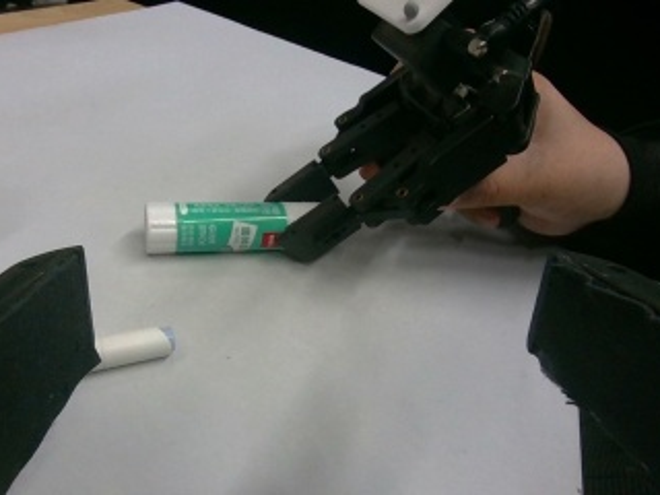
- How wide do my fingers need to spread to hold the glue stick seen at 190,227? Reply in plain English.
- Maybe 2.4 cm.
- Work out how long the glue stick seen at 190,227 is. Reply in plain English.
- Looks like 7.0 cm.
